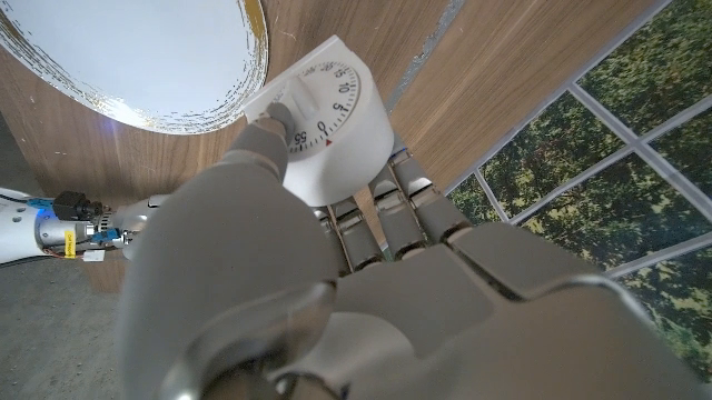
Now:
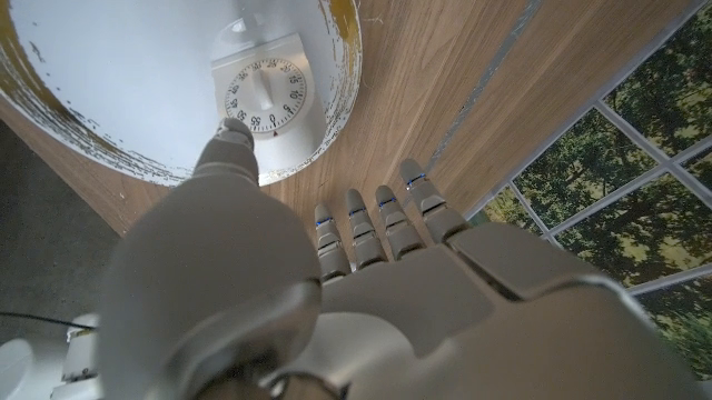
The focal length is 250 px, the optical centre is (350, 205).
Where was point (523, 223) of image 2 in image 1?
hidden
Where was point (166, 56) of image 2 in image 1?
out of view
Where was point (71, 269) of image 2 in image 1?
out of view
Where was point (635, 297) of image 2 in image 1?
hidden
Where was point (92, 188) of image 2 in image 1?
out of view
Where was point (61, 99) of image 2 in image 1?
out of view
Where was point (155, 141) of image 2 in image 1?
[78, 58]
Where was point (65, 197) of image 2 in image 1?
out of view
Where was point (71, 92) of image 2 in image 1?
out of view
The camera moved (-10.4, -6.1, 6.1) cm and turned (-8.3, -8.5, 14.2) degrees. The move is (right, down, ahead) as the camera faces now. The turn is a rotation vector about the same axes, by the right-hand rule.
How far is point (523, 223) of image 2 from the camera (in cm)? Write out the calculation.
Same point in image 1: hidden, so can't triangulate
Depth ≈ 56.7 cm
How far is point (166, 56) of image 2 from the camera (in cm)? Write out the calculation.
Same point in image 1: out of view, so can't triangulate
Depth ≈ 19.1 cm
